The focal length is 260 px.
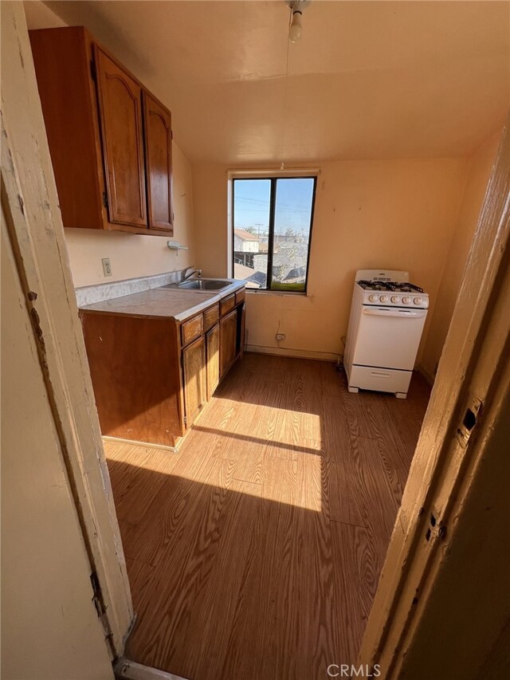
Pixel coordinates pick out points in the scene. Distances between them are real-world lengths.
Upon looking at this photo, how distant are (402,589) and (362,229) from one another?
294 cm

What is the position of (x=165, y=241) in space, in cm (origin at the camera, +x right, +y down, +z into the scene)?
(-85, -93, 247)

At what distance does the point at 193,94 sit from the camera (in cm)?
193

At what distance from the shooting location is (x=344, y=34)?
1418 millimetres

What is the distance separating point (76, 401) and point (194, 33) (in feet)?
6.57

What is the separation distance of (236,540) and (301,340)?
91.3 inches

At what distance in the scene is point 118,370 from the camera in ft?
5.36

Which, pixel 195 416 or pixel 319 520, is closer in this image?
pixel 319 520

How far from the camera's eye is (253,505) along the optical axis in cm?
139

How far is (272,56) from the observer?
1.59m

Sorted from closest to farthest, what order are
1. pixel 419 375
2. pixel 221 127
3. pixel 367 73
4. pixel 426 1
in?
pixel 426 1
pixel 367 73
pixel 221 127
pixel 419 375

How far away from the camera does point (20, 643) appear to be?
17.3 inches

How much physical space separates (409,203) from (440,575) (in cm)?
308

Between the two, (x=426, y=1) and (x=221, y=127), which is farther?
(x=221, y=127)

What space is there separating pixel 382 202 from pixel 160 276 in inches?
91.4

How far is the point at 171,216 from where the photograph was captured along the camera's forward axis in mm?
2029

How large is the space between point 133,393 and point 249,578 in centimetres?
116

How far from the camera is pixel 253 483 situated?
1.53 metres

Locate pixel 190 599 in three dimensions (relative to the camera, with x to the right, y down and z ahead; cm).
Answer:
(-25, 101, 102)

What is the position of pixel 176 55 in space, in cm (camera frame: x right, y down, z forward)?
(-47, -172, 158)

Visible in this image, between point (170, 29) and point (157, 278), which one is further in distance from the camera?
point (157, 278)

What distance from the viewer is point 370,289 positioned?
2418 millimetres

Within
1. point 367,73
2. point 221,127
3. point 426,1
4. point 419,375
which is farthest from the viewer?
point 419,375
